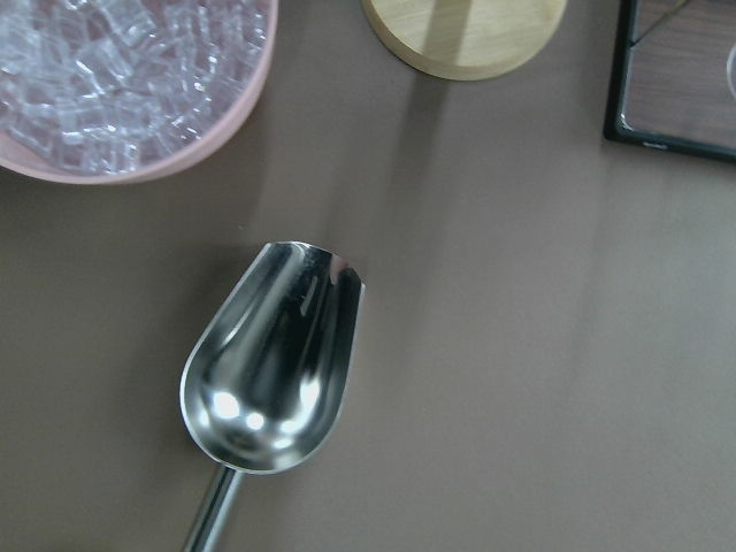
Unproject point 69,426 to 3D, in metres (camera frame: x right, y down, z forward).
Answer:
(-0.202, 0.103, 0.358)

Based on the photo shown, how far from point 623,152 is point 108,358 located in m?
0.389

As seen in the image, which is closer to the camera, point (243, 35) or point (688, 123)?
point (243, 35)

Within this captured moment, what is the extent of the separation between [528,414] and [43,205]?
1.199 ft

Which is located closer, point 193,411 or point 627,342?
point 193,411

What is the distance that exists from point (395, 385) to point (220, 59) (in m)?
0.239

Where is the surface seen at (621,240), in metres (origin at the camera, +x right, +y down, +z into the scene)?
(0.180, -0.024, 0.380)

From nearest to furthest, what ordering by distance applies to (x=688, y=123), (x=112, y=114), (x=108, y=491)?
(x=112, y=114) → (x=108, y=491) → (x=688, y=123)

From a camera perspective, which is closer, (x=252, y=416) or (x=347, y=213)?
(x=252, y=416)

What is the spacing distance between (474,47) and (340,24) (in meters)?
0.096

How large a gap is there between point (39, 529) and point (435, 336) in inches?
11.67

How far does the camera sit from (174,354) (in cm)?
36.3

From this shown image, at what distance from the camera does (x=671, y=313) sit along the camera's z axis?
37.8cm

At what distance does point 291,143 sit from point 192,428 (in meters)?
0.199

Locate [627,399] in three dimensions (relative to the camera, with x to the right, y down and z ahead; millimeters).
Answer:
(181, 88, 374)

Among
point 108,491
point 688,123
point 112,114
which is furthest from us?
point 688,123

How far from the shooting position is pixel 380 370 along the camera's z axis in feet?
1.209

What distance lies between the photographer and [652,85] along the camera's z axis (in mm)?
382

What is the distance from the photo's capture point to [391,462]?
1.199 feet

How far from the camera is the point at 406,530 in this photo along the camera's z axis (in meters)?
0.363

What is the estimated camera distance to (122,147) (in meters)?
0.306

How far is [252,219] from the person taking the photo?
1.215 feet

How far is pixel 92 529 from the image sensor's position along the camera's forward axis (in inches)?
13.99
